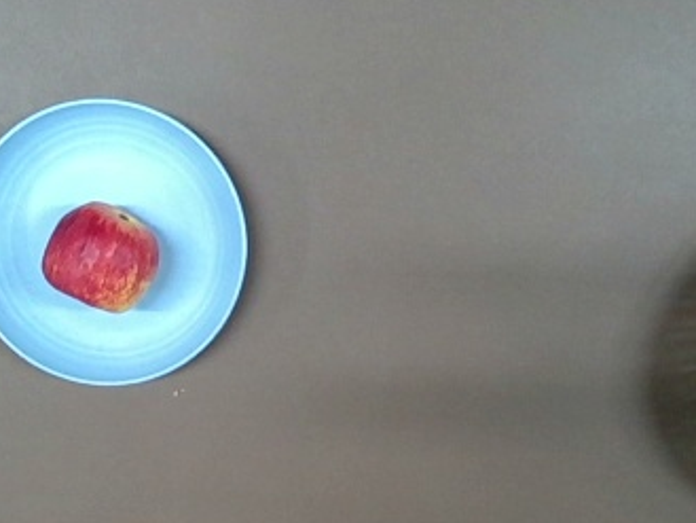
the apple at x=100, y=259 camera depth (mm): 510
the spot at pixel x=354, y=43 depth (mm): 582
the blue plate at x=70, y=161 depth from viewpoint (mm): 566
